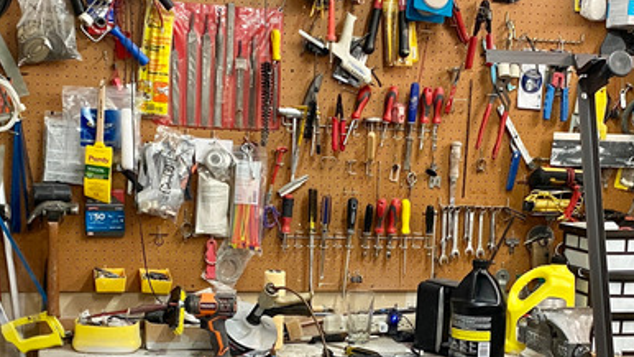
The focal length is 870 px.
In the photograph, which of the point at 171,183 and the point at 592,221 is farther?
the point at 171,183

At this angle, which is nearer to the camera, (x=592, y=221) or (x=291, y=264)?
(x=592, y=221)

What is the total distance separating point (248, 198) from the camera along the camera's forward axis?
104 inches

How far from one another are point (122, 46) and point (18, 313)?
0.83 m

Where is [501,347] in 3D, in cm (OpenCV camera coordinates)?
(50, 46, 232)

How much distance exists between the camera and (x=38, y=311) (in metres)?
2.63

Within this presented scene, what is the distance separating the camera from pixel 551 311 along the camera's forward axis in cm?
236

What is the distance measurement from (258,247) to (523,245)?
2.83 feet

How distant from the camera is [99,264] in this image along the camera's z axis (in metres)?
2.64

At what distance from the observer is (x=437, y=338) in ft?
8.05

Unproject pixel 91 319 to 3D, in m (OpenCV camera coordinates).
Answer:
(-0.63, 0.40, 2.51)

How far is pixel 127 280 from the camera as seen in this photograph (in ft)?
8.74

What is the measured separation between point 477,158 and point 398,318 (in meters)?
0.57

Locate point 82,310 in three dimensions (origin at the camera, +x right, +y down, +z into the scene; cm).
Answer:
(-69, 39, 266)

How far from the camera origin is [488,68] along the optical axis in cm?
274

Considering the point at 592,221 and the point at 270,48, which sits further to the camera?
the point at 270,48

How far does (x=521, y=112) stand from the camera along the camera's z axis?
2.76 m

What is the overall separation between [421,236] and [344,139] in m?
0.40

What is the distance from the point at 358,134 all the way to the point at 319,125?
0.13 metres

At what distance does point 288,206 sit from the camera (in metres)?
2.67

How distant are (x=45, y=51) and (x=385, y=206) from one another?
107 cm
